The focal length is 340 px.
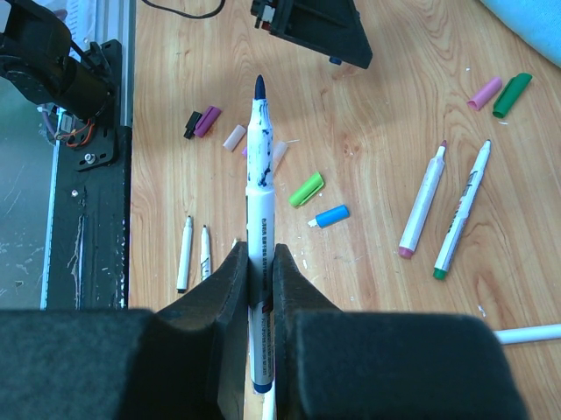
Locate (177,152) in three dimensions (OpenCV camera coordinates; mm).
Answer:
(-123, -68, 417)

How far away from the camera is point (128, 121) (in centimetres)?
46.1

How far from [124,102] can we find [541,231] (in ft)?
1.622

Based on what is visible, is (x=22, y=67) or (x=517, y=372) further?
(x=22, y=67)

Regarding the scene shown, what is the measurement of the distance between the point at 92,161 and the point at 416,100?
40.0 cm

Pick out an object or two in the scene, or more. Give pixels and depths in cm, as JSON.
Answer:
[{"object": "bared marker", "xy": [258, 165], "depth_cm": 11.3}]

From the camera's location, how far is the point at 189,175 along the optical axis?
402mm

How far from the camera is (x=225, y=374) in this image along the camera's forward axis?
6.2 cm

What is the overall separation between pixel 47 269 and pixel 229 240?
0.261 meters

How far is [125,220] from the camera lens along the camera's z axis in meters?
0.421

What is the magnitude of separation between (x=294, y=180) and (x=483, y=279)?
0.190 m

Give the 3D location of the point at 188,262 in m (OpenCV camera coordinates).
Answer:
(-0.097, 0.059, 0.368)

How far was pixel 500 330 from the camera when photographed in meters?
0.264

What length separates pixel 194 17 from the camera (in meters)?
0.466

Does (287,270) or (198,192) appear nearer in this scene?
(287,270)

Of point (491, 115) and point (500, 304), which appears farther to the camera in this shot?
point (491, 115)

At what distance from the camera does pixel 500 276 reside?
273 millimetres

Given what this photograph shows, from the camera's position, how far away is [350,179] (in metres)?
0.335
